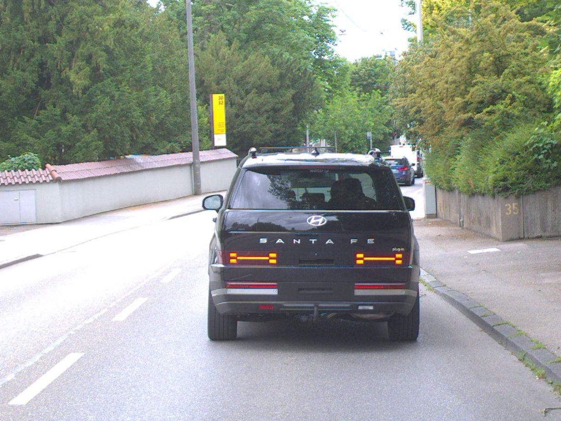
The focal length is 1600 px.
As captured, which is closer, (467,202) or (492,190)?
(492,190)

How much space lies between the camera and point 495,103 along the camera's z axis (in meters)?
30.7

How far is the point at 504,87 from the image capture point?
3142 centimetres

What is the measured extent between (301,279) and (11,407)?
3.06 metres

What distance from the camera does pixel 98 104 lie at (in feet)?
197

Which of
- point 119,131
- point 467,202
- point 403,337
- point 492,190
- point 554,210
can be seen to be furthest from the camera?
point 119,131

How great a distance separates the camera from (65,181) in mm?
51533

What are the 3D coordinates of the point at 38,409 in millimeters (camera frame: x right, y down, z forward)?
(-1637, 1338, 10892)

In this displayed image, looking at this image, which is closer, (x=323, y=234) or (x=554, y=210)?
(x=323, y=234)

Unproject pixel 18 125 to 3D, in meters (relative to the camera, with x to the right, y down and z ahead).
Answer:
(-9.71, -3.14, 59.55)

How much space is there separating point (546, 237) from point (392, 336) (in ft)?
49.3

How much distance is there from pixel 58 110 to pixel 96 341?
152ft

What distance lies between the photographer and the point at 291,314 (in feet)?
43.4

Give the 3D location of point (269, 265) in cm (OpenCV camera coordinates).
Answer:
(-9, 45, 1323)

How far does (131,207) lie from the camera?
5864 centimetres

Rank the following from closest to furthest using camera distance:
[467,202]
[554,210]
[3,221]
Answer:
1. [554,210]
2. [467,202]
3. [3,221]

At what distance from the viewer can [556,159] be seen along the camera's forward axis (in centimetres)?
2871

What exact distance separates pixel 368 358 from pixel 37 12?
4843 cm

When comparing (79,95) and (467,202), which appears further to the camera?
(79,95)

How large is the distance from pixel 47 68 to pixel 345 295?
4740 cm

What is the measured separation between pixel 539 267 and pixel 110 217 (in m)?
32.6

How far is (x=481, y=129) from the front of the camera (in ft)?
104

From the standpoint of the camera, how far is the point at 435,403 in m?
11.2
